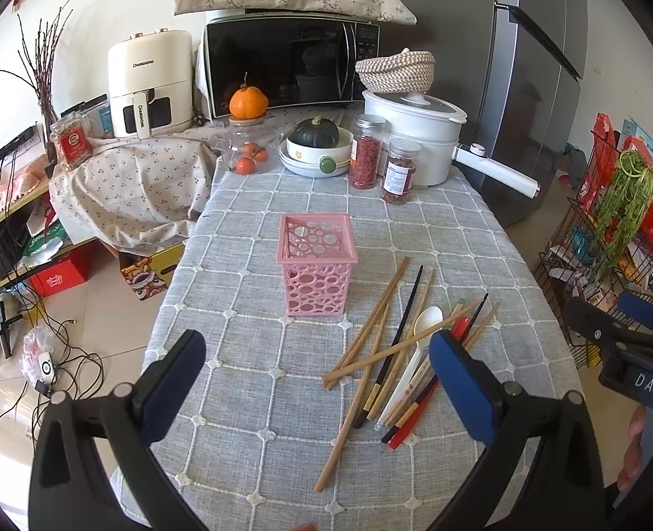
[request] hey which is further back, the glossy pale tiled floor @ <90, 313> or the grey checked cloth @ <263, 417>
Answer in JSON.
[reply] {"result": "glossy pale tiled floor"}
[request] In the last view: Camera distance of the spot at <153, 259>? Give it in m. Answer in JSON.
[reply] {"result_m": 0.611}
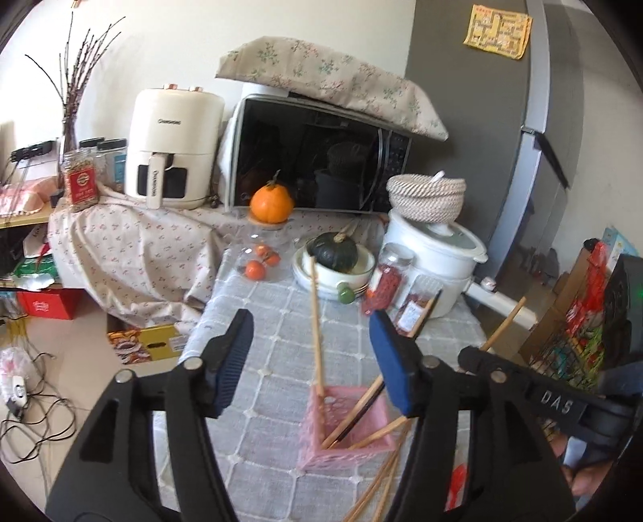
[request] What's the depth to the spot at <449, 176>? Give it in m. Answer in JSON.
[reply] {"result_m": 0.665}
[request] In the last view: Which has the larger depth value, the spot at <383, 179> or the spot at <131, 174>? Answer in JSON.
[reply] {"result": "spot at <383, 179>"}
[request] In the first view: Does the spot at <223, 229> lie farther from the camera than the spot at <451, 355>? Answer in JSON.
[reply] {"result": true}
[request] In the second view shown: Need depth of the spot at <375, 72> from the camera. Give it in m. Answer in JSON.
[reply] {"result_m": 0.441}
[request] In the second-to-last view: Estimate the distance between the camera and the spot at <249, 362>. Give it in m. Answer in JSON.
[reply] {"result_m": 0.270}
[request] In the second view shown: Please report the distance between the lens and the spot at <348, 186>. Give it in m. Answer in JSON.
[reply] {"result_m": 0.606}
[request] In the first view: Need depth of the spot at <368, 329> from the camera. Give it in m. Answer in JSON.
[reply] {"result_m": 0.302}
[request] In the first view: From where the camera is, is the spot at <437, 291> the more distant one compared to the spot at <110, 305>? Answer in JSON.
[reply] {"result": false}
